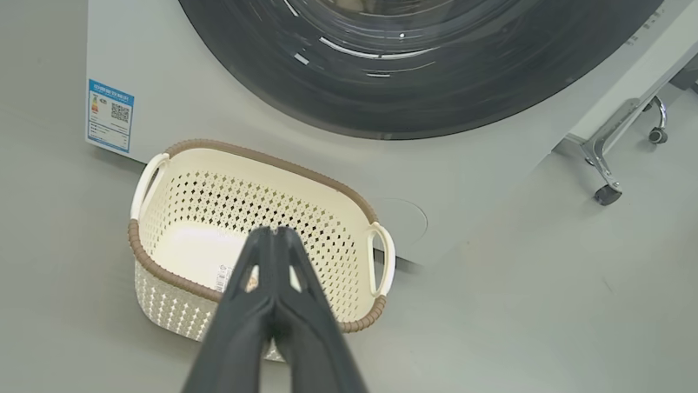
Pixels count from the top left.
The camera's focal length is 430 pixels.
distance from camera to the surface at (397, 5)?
48.2 cm
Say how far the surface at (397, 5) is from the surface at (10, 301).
54.8 cm
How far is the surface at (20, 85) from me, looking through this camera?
62.3 cm
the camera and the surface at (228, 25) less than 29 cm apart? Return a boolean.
false
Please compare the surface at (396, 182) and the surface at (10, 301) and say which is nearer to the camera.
the surface at (10, 301)
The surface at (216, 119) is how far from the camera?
53.1 cm
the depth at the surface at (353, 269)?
55.2 cm
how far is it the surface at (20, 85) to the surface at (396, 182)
64.6 cm
